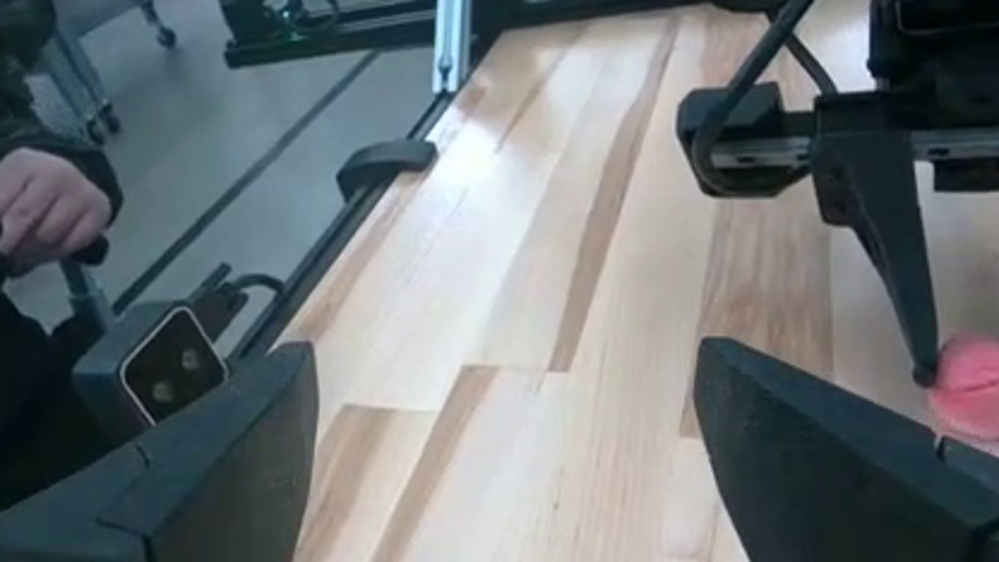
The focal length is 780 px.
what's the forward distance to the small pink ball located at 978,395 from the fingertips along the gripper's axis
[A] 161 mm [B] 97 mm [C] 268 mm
[B] 97 mm
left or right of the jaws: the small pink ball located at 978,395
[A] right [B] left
[A] right
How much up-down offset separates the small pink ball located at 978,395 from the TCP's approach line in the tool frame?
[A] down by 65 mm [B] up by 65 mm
[A] down by 65 mm
